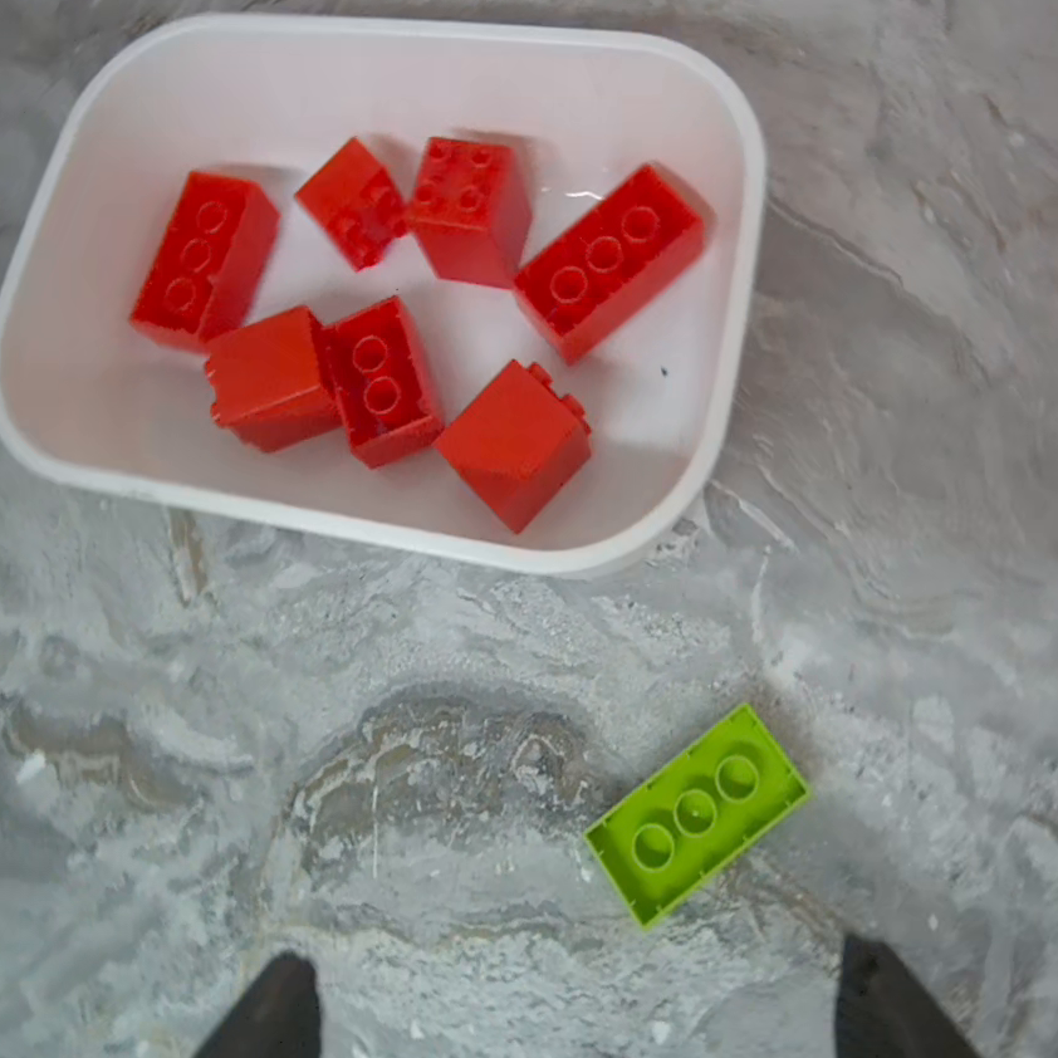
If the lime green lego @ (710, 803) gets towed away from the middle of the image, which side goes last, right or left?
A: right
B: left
B

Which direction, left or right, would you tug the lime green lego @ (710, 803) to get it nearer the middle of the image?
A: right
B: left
B

